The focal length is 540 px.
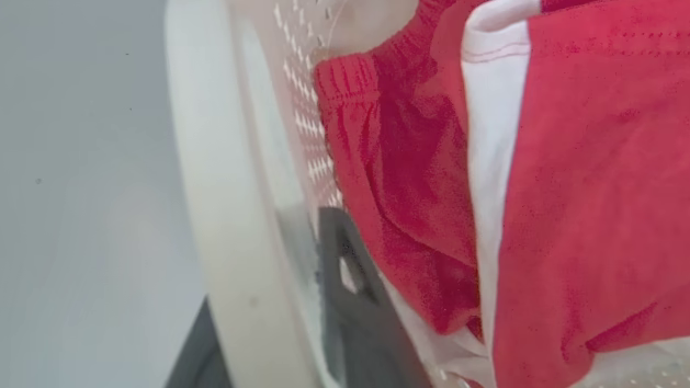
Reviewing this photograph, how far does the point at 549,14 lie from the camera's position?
0.161m

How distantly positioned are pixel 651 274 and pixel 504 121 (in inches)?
2.54

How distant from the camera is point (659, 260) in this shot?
0.168 meters

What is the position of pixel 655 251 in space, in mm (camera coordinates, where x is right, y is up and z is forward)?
(93, -17, 168)

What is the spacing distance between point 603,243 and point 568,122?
0.039 m

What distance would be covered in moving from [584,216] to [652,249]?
2.2cm

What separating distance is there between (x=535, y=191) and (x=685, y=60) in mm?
55

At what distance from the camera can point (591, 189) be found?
0.169 meters

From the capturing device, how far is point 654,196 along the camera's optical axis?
0.167 meters

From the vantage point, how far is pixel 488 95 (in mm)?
165

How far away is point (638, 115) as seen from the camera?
0.163 meters

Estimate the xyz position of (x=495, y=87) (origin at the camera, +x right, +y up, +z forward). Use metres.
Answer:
(0.045, 0.032, 0.165)

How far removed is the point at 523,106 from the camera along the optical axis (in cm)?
16.5

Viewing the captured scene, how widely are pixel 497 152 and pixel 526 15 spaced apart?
0.043 m

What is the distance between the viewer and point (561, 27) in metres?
0.161

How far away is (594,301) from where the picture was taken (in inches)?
6.76

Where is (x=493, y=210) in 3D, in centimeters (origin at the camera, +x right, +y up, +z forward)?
(4.6, -0.5, 17.2)
